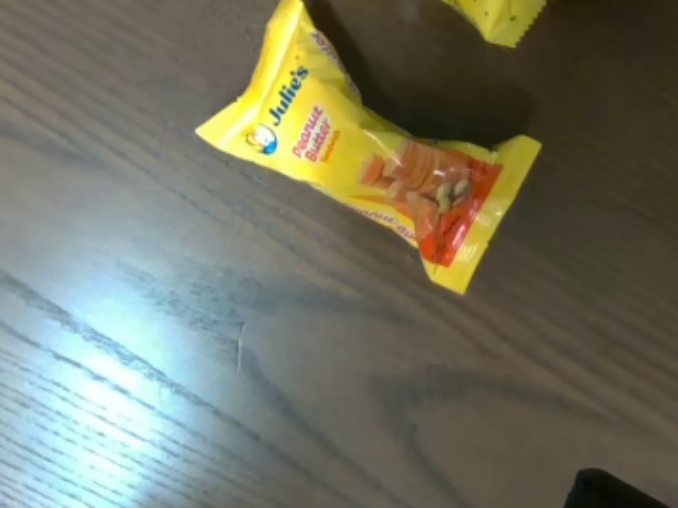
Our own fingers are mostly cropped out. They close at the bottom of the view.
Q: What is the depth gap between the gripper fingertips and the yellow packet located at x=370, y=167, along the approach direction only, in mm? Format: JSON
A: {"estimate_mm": 148}
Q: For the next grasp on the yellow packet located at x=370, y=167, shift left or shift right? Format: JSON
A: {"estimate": "right"}
